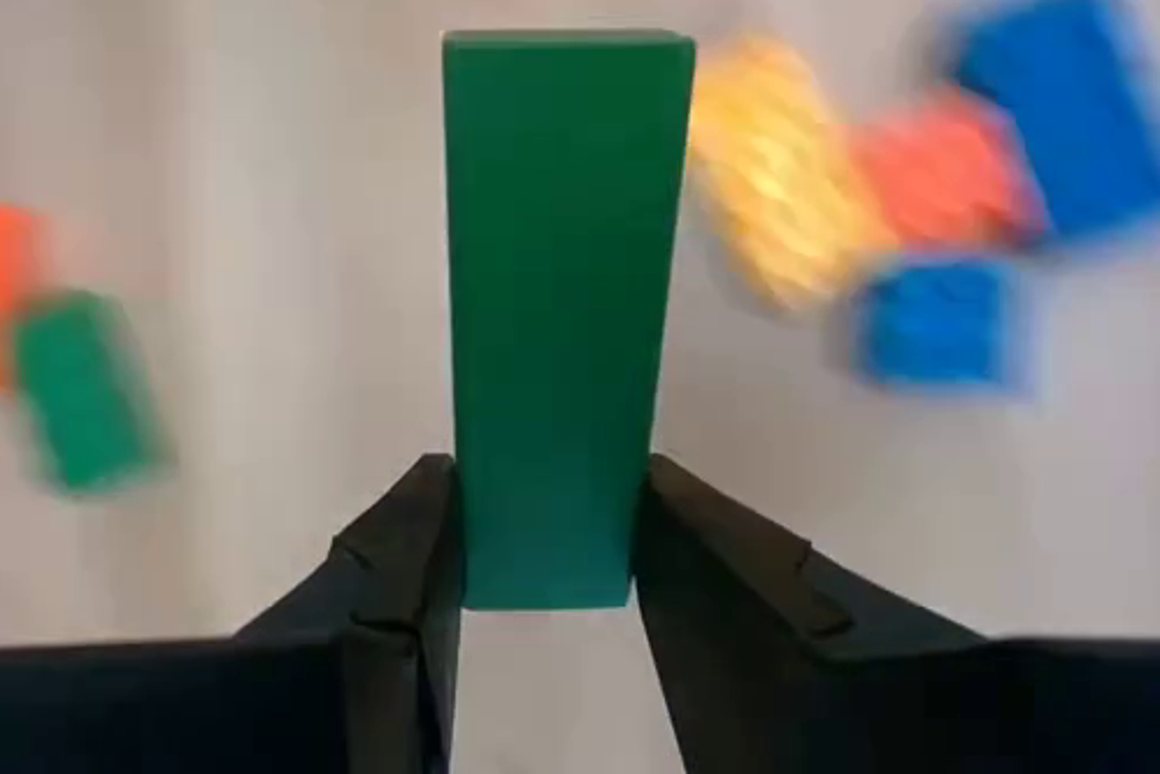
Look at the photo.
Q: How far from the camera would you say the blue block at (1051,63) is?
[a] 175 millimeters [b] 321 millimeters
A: [a]
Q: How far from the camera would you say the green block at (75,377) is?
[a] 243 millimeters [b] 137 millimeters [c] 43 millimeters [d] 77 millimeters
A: [a]
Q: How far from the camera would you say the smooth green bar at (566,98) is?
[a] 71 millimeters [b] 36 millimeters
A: [a]
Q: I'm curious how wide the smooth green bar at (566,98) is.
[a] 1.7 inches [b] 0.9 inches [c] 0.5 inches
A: [b]
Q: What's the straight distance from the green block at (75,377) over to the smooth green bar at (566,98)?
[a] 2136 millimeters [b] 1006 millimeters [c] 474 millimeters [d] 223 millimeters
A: [d]
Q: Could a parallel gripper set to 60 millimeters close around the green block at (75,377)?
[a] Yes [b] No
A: [a]
